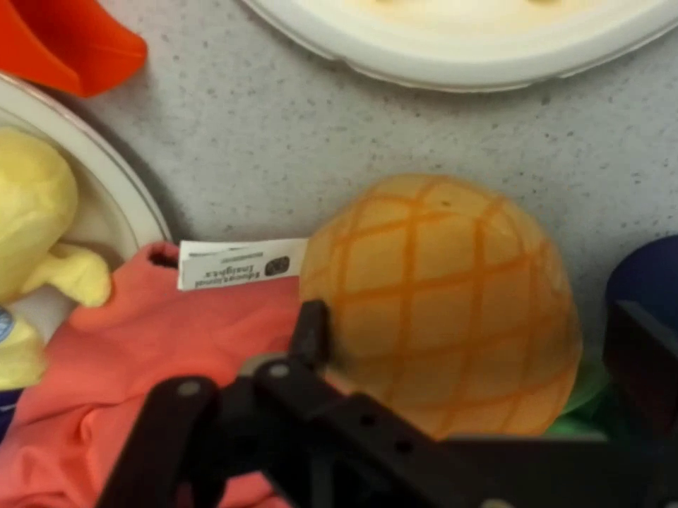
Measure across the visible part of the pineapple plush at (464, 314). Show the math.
Physical size ≈ 9.3 cm
Opposite edges: (322, 226), (574, 382)
Size in the image = √((574 − 322)² + (382 − 226)²) = 296 px
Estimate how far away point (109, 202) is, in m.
0.186
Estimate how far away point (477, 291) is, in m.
0.143
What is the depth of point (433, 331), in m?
0.145
